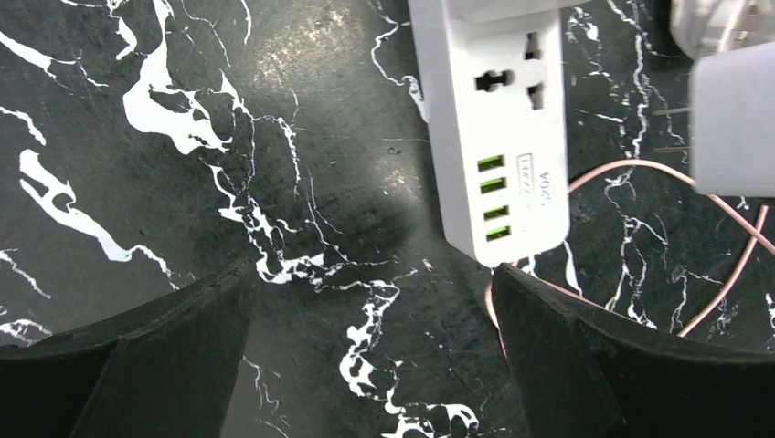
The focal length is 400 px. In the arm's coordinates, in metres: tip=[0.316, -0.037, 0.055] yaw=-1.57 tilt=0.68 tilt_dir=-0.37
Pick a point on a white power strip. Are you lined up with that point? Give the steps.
White power strip: pixel (488, 43)
Spot straight below the gripper: (351, 240)
Offset right in the image ≈ 0.046 m
Offset up in the image ≈ 0.083 m
Image right, in the arm's axes = (cos(yaw), sin(yaw)) = (cos(-1.57), sin(-1.57)) = (0.001, -1.000)
Image up, in the arm's axes = (-sin(yaw), cos(yaw)) = (1.000, 0.001)
Move = offset right * image right + offset up * image up = 0.046 * (0.001, -1.000) + 0.083 * (1.000, 0.001) = (0.083, -0.046) m
Target = tip + move = (0.316, -0.037) + (0.083, -0.046) = (0.399, -0.083) m
Distance to move = sqrt(0.083^2 + (-0.046)^2) = 0.095 m
Lined up (within 0.02 m)? 0.095 >= 0.02, so no
